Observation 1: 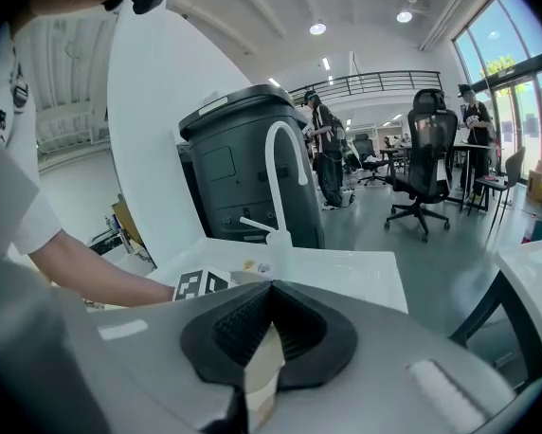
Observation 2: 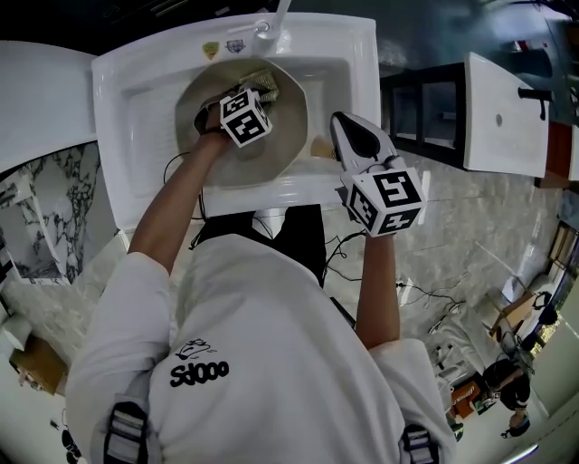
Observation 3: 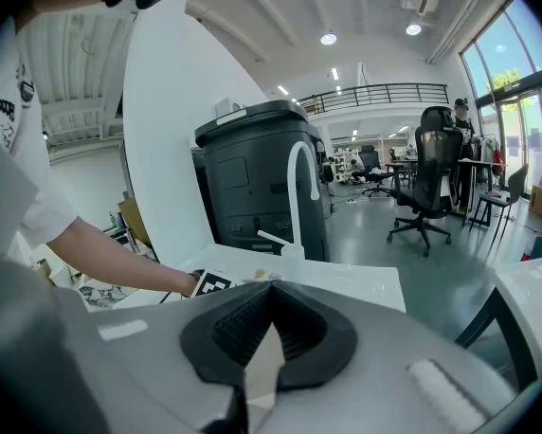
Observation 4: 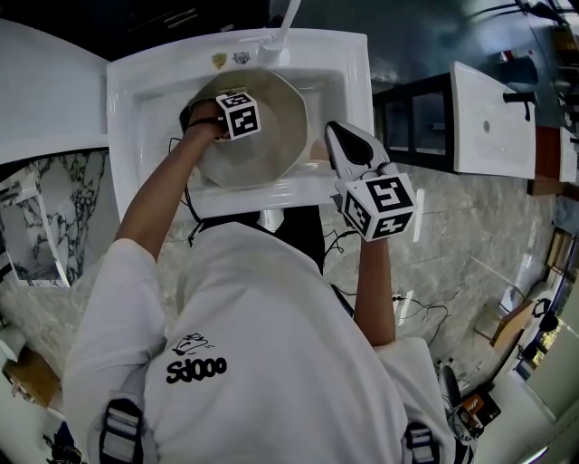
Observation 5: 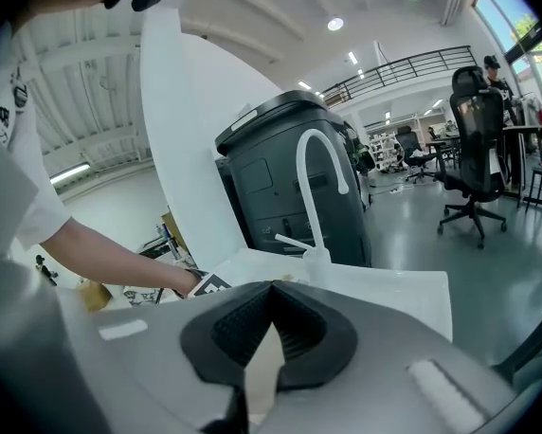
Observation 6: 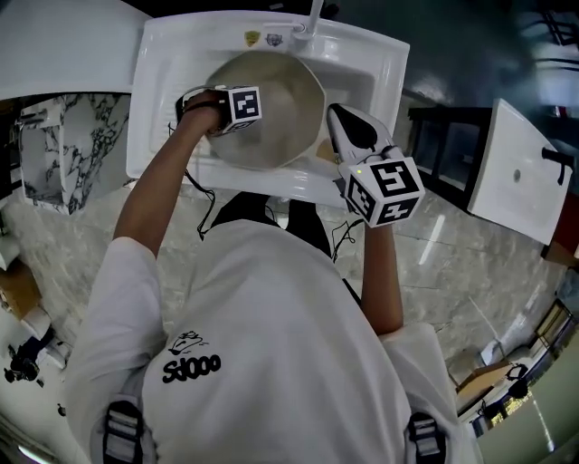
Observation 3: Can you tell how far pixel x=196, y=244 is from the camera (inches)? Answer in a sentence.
Pixel x=196, y=244 appears at a camera distance of 23.3 inches.
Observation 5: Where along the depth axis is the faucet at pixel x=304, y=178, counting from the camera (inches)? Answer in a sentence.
The camera depth at the faucet at pixel x=304, y=178 is 8.5 inches.
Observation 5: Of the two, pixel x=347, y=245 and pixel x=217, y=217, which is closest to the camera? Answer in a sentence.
Of pixel x=347, y=245 and pixel x=217, y=217, the one in front from the camera's view is pixel x=347, y=245.
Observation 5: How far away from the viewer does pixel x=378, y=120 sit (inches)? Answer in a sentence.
The distance between the camera and pixel x=378, y=120 comes out to 138.7 inches.
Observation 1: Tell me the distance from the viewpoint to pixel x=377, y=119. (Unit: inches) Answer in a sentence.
Along the camera's viewing axis, pixel x=377, y=119 is 142.6 inches out.
